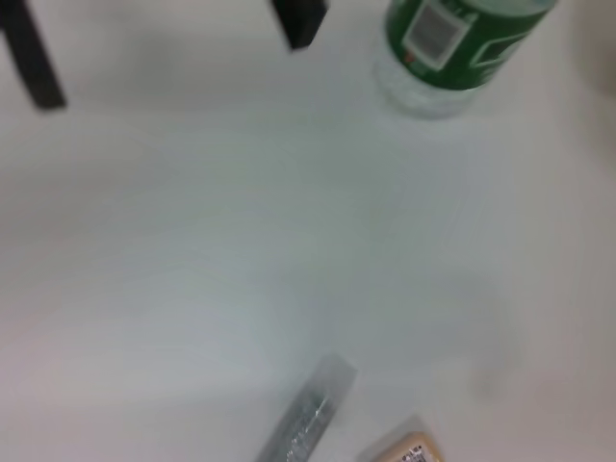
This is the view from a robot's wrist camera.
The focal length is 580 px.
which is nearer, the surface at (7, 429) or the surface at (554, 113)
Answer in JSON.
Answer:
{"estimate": "surface at (7, 429)"}
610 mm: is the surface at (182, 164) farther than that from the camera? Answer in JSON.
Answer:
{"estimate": false}
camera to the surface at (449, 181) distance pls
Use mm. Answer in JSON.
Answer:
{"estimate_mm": 281}
